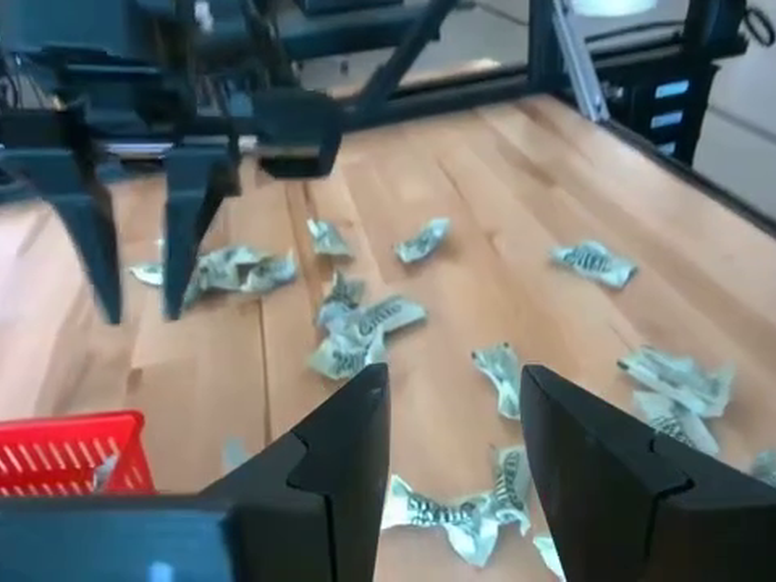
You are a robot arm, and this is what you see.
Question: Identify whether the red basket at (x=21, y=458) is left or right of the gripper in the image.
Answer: Left

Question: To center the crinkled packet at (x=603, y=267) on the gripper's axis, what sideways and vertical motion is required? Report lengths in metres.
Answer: Right: 0.123 metres, down: 0.049 metres

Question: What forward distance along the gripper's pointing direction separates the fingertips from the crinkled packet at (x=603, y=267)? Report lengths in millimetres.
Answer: 248 millimetres

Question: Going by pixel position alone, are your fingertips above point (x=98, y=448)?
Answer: Yes

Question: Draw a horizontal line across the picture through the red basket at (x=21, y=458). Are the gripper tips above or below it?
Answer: Above

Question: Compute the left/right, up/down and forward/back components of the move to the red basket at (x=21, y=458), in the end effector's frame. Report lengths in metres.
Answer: Left: 0.188 metres, down: 0.096 metres, forward: 0.101 metres

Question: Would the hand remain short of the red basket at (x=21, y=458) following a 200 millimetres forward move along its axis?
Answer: No

